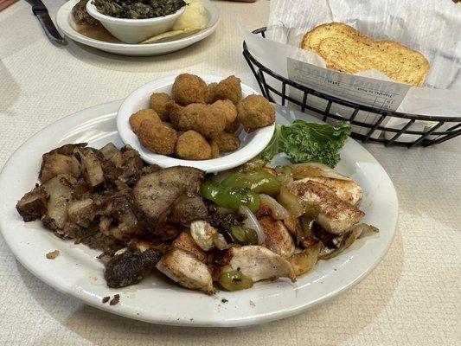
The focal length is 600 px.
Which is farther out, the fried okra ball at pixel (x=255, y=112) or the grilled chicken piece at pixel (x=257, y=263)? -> fried okra ball
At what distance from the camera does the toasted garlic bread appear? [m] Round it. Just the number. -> 0.56
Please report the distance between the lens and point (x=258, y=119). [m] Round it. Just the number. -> 0.46
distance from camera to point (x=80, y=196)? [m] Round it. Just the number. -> 0.41
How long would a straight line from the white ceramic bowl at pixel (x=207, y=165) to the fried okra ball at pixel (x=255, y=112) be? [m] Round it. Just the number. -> 0.06
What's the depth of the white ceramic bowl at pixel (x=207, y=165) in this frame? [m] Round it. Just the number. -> 0.44
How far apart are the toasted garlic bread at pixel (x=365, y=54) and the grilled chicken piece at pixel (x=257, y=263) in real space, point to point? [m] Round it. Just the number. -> 0.27
